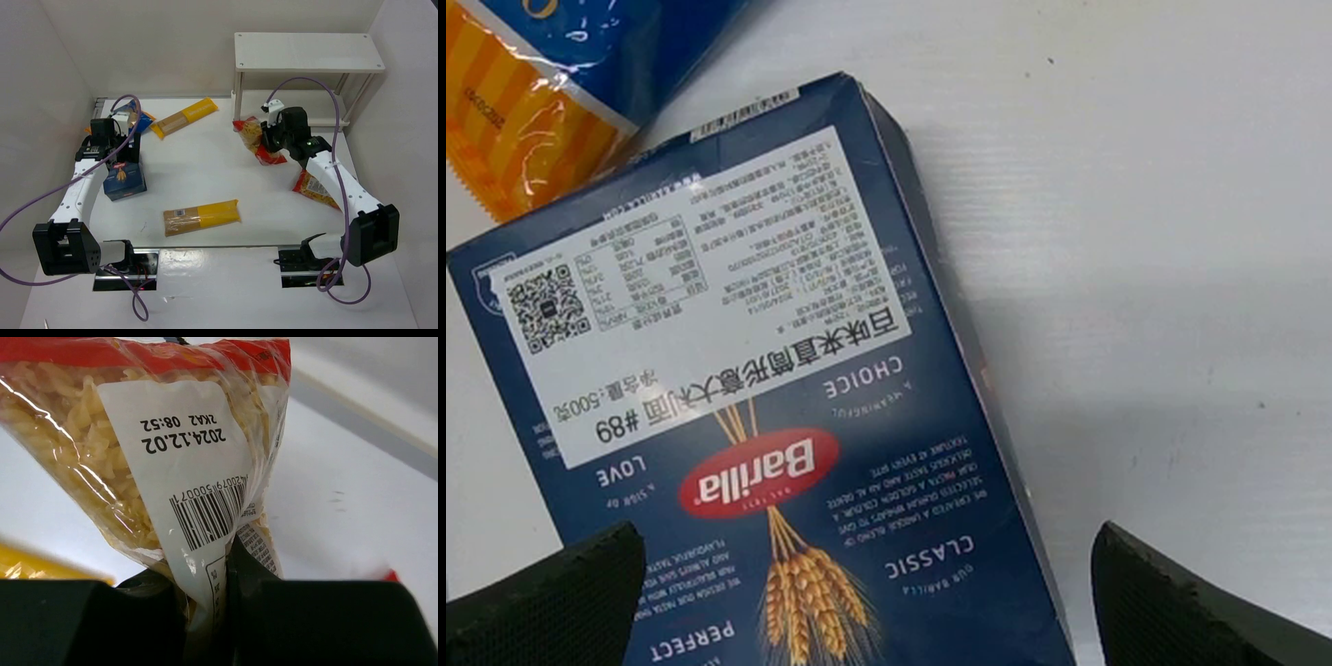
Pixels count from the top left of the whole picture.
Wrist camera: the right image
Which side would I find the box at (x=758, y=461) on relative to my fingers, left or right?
left
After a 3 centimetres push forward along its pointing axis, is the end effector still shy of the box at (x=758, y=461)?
Yep.
